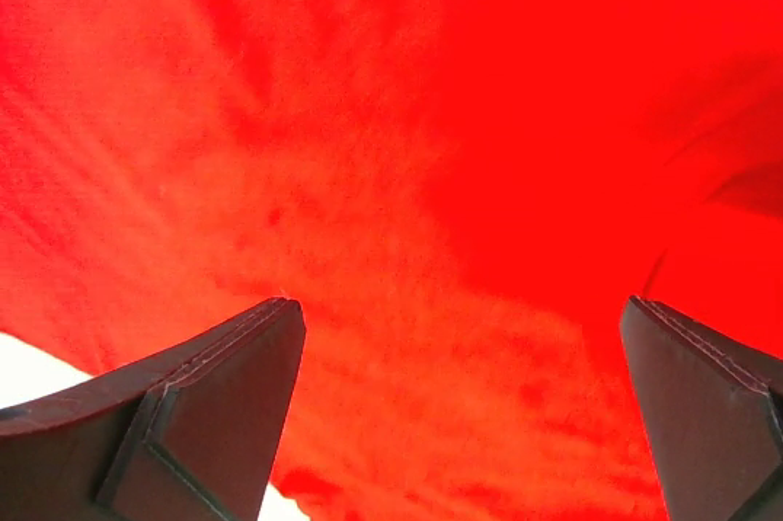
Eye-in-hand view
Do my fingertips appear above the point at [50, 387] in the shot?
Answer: yes
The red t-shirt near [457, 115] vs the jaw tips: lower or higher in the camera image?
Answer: higher
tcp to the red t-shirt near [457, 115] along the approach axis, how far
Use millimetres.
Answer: 76 mm
